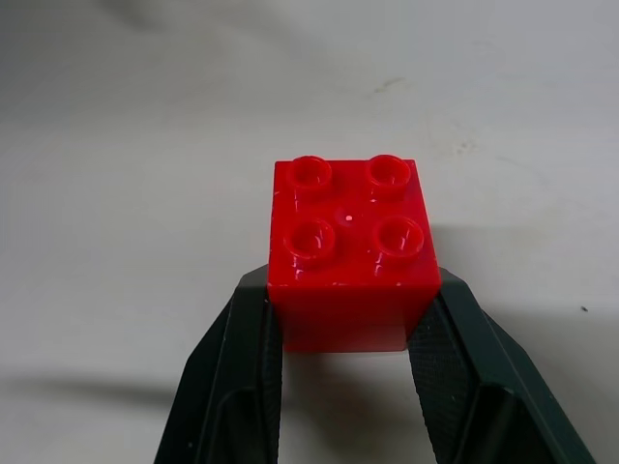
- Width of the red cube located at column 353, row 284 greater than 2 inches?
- No
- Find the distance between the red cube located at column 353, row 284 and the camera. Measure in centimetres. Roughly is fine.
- Roughly 7 centimetres from the viewpoint.
